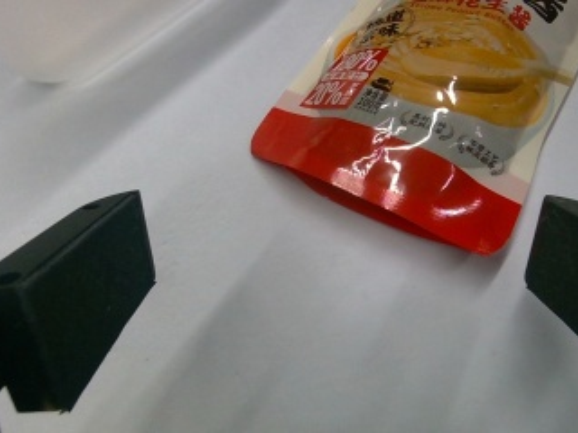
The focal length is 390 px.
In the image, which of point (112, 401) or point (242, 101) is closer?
point (112, 401)

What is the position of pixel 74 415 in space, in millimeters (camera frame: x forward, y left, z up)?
(115, 61, -57)

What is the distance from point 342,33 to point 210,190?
0.086m

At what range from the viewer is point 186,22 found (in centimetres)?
18.7

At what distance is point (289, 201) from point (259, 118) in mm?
40

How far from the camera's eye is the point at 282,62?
165mm

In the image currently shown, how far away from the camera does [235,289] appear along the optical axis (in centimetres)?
12.4

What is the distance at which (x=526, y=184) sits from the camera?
0.115 m

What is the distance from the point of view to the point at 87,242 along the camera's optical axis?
0.071 metres

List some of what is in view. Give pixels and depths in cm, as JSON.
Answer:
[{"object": "sauce pouch", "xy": [434, 109], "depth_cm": 11.9}]

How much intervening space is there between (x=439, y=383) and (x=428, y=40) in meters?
0.109

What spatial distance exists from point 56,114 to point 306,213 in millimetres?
121

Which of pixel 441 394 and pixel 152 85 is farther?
pixel 152 85

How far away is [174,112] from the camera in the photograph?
162 mm

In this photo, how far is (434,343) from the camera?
0.107 m

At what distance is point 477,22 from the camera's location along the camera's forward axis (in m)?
0.130

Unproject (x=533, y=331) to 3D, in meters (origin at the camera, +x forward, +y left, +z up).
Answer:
(0.104, -0.068, -0.032)
